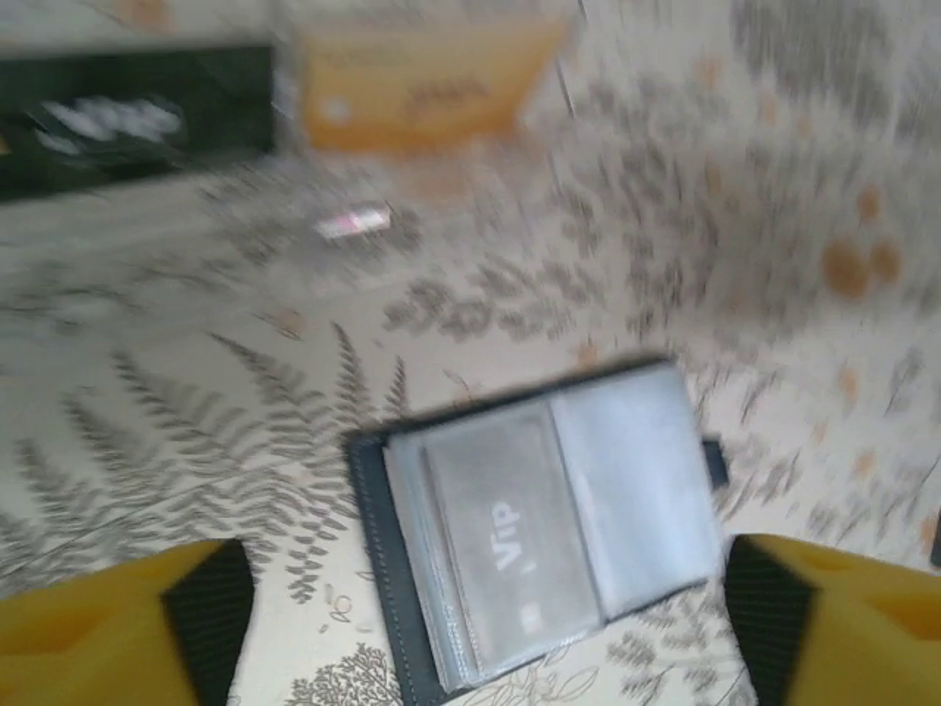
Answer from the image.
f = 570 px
**Would shifting the gripper to the left, as the camera sees it, shrink its sideways misalignment with the dark grey VIP credit card @ (90, 121)?**
yes

**Going by the picture, should the dark grey VIP credit card @ (90, 121) be shifted right or left to make it less off-centre?**
right

